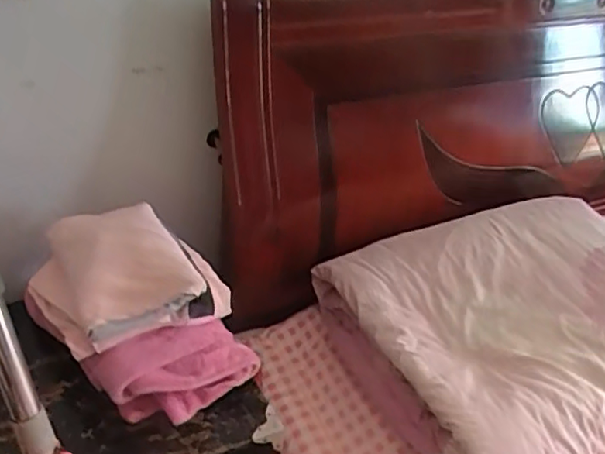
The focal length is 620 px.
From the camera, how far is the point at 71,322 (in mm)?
868

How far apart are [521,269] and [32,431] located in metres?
0.928

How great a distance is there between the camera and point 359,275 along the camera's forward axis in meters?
1.162

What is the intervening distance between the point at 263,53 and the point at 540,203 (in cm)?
74.2

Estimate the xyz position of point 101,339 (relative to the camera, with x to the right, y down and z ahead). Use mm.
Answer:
(-268, 151, 822)

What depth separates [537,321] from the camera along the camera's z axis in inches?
42.72

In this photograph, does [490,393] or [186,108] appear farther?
[186,108]

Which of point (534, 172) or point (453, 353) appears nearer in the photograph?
point (453, 353)

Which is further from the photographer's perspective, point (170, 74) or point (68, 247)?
point (170, 74)

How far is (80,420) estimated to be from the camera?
89.6 cm

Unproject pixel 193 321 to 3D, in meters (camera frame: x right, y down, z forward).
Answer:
(-0.163, 0.142, 0.921)

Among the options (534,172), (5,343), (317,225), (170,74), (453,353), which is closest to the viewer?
(5,343)

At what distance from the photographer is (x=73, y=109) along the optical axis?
105.2 cm

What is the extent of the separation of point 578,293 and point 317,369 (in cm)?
50.3

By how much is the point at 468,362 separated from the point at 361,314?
0.206 m

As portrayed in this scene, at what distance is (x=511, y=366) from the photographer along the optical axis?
1.018m

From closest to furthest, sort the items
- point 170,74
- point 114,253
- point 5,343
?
1. point 5,343
2. point 114,253
3. point 170,74

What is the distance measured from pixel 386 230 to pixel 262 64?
0.597 m

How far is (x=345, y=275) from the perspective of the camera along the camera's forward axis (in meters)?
1.166

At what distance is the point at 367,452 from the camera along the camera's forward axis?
1058 millimetres

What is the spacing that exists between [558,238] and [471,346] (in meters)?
0.356

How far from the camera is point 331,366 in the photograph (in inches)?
47.14

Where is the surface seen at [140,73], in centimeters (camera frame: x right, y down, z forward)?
(-30.0, -28.5, 114.0)
